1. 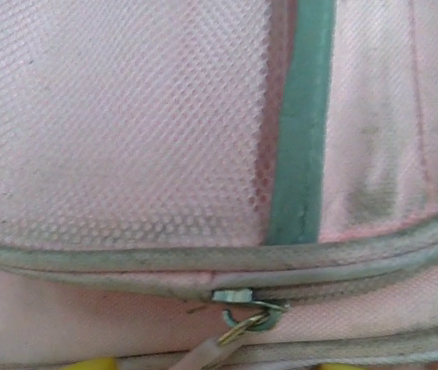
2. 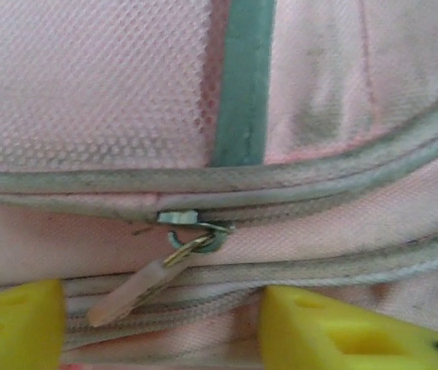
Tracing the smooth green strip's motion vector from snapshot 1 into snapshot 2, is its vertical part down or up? up
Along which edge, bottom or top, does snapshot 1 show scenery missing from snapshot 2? top
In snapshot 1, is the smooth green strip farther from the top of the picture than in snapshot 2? yes
